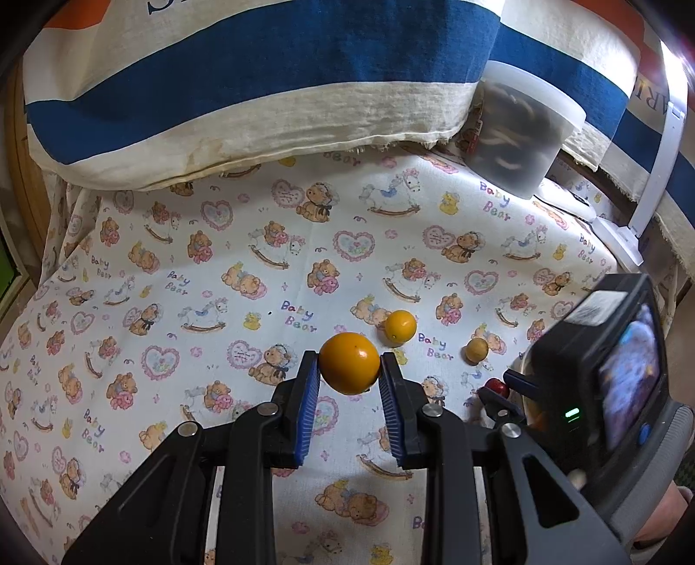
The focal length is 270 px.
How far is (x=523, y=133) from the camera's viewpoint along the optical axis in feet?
0.498

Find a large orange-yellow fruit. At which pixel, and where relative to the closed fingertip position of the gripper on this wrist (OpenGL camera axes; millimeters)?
[349, 363], offset (2, 5, 23)

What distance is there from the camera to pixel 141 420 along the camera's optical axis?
13.6 cm

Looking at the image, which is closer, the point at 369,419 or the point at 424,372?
the point at 369,419

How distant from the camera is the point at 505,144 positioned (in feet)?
0.548

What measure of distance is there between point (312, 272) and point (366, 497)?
19.8 centimetres

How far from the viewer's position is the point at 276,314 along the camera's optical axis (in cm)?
23.5

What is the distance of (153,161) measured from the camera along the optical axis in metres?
0.133

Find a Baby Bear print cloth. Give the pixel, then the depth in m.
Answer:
(216,260), 0.247 m

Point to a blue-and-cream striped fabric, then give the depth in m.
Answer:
[260,87], 0.119 m

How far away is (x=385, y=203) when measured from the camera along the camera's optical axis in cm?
20.0

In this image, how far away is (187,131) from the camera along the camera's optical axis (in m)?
0.129

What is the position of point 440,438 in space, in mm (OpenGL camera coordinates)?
(27, -42, -64)

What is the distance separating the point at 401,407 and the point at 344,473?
4.39 inches

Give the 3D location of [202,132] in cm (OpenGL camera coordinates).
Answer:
(-9.3, 10.1, -13.1)

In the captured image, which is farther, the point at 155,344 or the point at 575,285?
the point at 575,285

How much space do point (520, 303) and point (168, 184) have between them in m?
0.348

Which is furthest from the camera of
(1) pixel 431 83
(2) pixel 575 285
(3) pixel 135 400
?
(2) pixel 575 285

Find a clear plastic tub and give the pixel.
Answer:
(516,130)

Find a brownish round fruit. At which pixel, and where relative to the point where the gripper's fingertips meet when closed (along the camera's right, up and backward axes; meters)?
(476, 350), offset (0.124, -0.022, -0.097)

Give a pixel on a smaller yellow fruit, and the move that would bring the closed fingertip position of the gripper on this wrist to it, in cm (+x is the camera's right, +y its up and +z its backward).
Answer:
(400, 326), offset (4.7, 0.3, -9.5)

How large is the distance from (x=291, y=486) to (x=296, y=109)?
9.24 inches

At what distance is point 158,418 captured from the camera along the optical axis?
143mm
